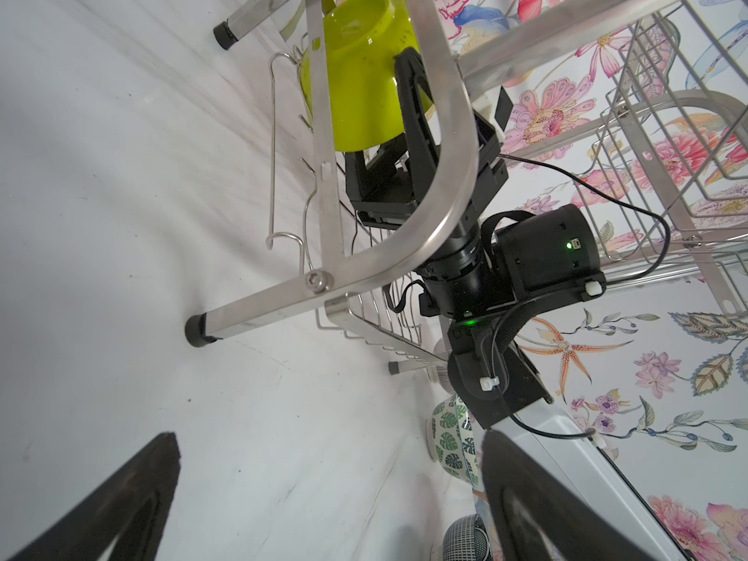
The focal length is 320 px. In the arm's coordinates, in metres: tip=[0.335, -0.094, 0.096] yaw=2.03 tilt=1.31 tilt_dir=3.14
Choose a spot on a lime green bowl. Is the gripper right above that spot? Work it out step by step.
Lime green bowl: pixel (368, 30)
Going straight down, the gripper lands at: (144, 467)
Gap right in the picture ≈ -0.007 m, ignoring height (the point only appears right of the landing spot because of the viewpoint)
Gap up in the picture ≈ 0.207 m
Picture right, in the arm's axes = (cos(yaw), sin(yaw)) = (cos(2.03), sin(2.03)) = (-0.443, 0.896)
Picture up, in the arm's axes = (-sin(yaw), cos(yaw)) = (-0.896, -0.443)
Move = gap right * picture right + gap up * picture up = -0.007 * (-0.443, 0.896) + 0.207 * (-0.896, -0.443) = (-0.182, -0.098) m
New position = tip + move = (0.335, -0.094) + (-0.182, -0.098) = (0.153, -0.192) m
Length of the move = sqrt((-0.182)^2 + (-0.098)^2) = 0.207 m
Lined up (within 0.02 m)? 0.207 >= 0.02, so no
